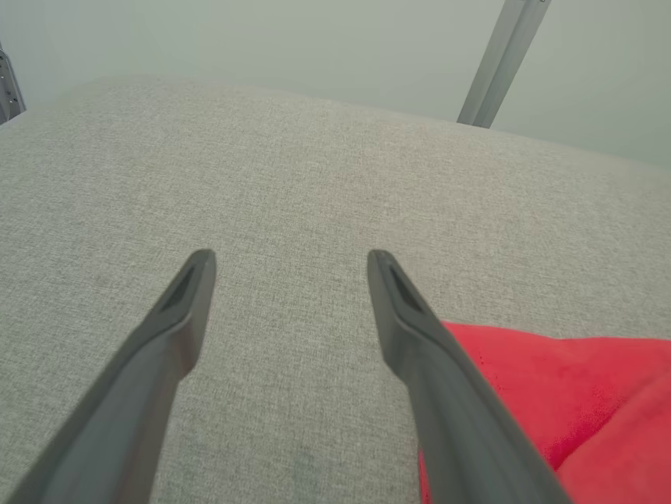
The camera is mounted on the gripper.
Q1. Give the depth of the garment located at (622, 410) relative to the camera.
A1. approximately 0.184 m

Q2. Let me know the depth of the surface at (188, 450).
A2. approximately 0.152 m

Q3. What depth would a depth sensor at the camera report for the surface at (265, 69)?
A3. approximately 0.676 m

Q4. In this picture, how far from the camera is the surface at (354, 431)?
A4. approximately 0.171 m

Q5. In this picture, how far from the camera is the surface at (436, 286)?
A5. approximately 0.234 m

